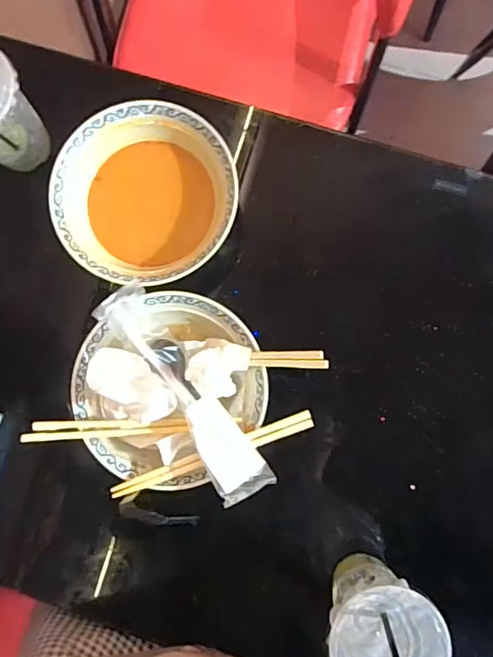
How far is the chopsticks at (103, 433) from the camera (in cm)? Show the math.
Opposite edges: (19, 439), (188, 428)
True size: about 16.1 cm
Size in the image = sqrt((188 - 19)^2 + (439 - 428)^2) = 169 px
Focal length: about 500 px
Depth = focal length * true size / size in the image = 500 * 16.1 / 169 = 47.6 cm
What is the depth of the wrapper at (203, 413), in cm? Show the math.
Opposite edges: (113, 292), (253, 494)
True size: about 22.4 cm
Size in the image = sqrt((253 - 113)^2 + (494 - 292)^2) = 246 px
Depth = focal length * true size / size in the image = 500 * 22.4 / 246 = 45.5 cm
